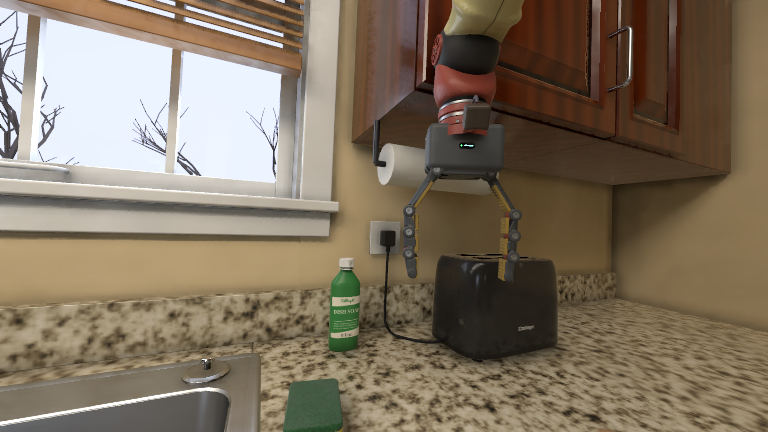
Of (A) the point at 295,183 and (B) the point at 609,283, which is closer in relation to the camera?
(A) the point at 295,183

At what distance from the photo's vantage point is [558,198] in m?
0.988

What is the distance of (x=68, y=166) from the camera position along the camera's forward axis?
0.519 meters

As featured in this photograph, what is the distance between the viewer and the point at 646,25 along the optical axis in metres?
0.613

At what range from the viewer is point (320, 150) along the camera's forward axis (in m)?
0.634

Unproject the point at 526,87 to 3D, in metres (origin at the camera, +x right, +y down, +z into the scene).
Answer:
(0.237, -0.213, 0.460)

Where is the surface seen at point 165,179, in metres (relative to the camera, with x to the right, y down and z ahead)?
(-0.456, -0.076, 0.578)

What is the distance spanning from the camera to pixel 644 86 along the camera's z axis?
610mm

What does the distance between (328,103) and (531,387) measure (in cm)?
68.2

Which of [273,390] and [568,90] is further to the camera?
[568,90]

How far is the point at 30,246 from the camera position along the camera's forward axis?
45.8 centimetres

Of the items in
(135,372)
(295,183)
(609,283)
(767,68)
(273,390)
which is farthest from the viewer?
(609,283)

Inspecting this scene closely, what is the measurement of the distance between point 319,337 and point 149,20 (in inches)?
26.53

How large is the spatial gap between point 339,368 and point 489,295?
1.003ft

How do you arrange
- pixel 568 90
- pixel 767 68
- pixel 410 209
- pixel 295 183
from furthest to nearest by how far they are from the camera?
pixel 767 68 → pixel 295 183 → pixel 568 90 → pixel 410 209

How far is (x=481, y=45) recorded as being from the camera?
32.2 cm

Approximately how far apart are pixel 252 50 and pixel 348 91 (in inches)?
8.62

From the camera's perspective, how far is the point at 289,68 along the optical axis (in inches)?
22.62

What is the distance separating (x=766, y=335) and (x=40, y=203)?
1642 mm

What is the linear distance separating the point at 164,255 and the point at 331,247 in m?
0.322

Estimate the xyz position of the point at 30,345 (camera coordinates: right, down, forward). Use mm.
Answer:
(-565, 207, 443)

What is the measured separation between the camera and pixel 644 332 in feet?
2.373

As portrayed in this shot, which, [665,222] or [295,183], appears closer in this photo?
[295,183]
